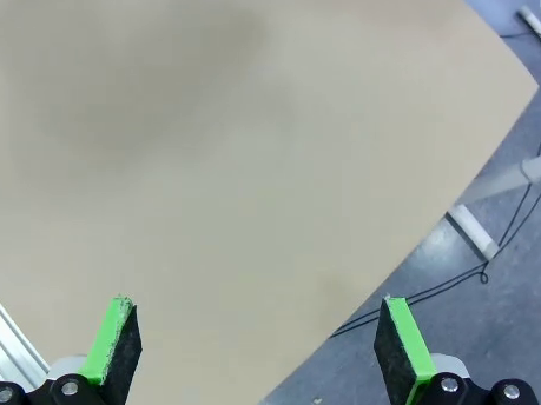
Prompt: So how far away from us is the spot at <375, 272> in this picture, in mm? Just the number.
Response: 382

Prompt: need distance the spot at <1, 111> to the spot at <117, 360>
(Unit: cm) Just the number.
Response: 37.5

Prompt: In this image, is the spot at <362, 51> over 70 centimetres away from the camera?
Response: nope

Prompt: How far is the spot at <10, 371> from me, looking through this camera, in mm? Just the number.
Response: 454

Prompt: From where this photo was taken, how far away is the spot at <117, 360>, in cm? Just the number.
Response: 10.7

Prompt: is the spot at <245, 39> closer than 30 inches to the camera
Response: yep

